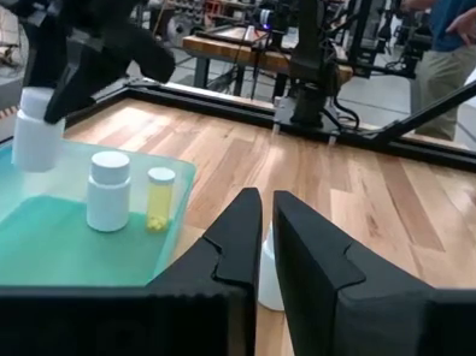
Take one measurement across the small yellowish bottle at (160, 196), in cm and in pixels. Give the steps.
True size ≈ 6.9 cm
Opposite edges: (158, 232), (162, 167)
Size in the image = √((162 − 158)² + (232 − 167)²) = 65 px
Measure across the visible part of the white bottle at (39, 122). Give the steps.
True size ≈ 7.7 cm
Opposite edges: (34, 171), (44, 88)
Size in the image = √((44 − 34)² + (171 − 88)²) = 84 px
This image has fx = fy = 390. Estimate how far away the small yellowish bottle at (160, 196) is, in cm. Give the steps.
Depth = focal length × true size / size in the image = 390 × 6.9 / 65 = 41.4 cm
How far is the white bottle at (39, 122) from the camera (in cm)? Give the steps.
Depth = focal length × true size / size in the image = 390 × 7.7 / 84 = 35.8 cm
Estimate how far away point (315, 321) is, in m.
0.08
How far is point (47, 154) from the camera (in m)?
0.36
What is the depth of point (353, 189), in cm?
57.5
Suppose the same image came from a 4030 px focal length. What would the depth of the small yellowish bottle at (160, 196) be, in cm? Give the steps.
Depth = focal length × true size / size in the image = 4030 × 6.9 / 65 = 427.8 cm
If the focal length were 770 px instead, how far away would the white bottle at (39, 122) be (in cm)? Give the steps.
Depth = focal length × true size / size in the image = 770 × 7.7 / 84 = 70.6 cm
